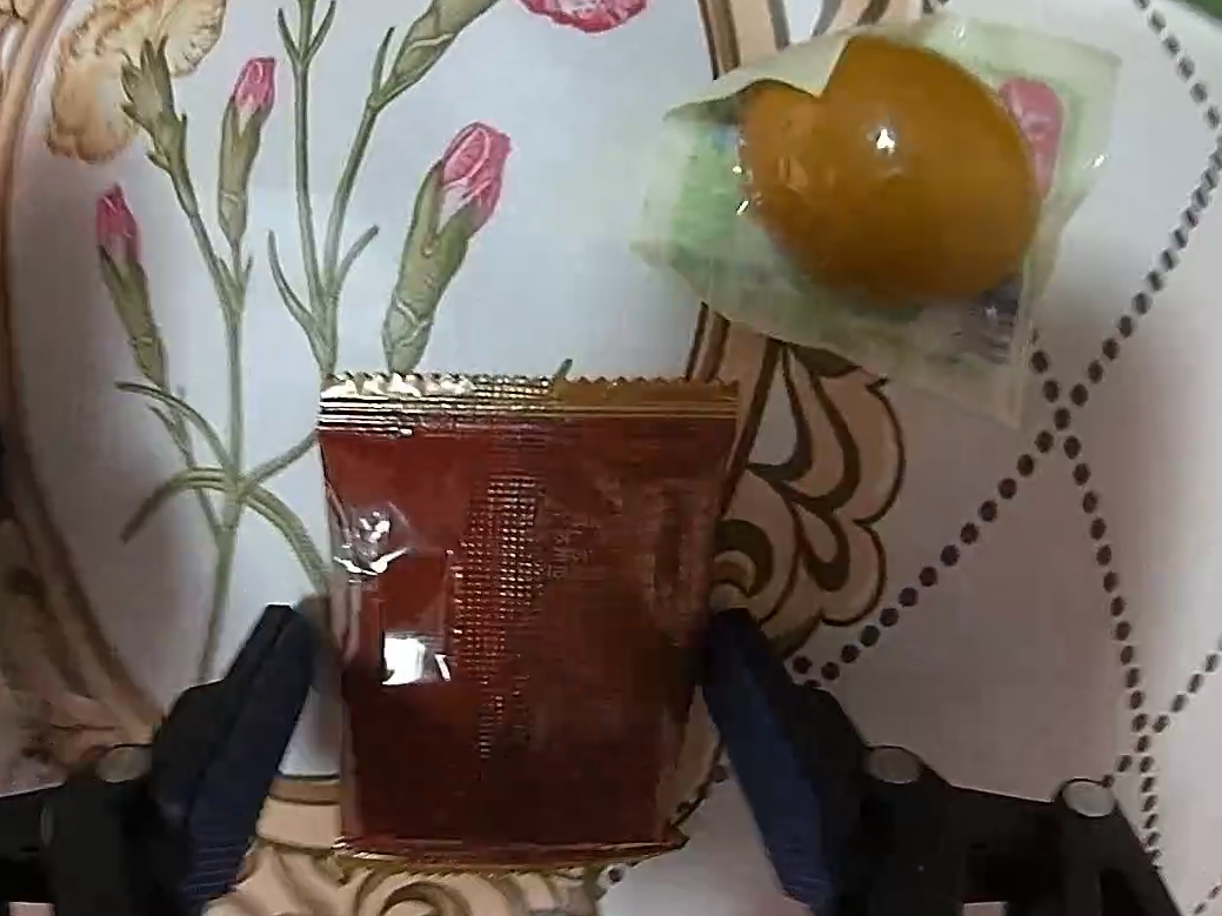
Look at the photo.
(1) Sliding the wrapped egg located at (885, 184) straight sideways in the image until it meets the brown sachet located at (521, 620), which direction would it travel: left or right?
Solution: Left.
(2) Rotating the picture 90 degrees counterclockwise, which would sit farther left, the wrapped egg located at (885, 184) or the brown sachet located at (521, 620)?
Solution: The wrapped egg.
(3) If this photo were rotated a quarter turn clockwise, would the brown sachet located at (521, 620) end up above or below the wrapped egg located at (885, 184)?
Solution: Above.
